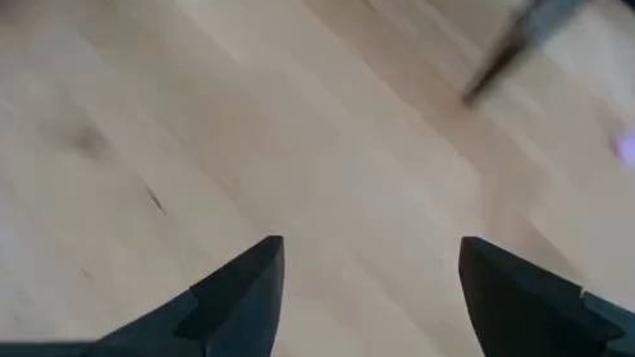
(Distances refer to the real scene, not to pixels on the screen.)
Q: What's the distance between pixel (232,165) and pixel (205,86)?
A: 88 millimetres
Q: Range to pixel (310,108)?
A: 409 millimetres
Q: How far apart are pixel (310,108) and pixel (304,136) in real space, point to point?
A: 29 millimetres
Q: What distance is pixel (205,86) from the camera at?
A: 423 millimetres
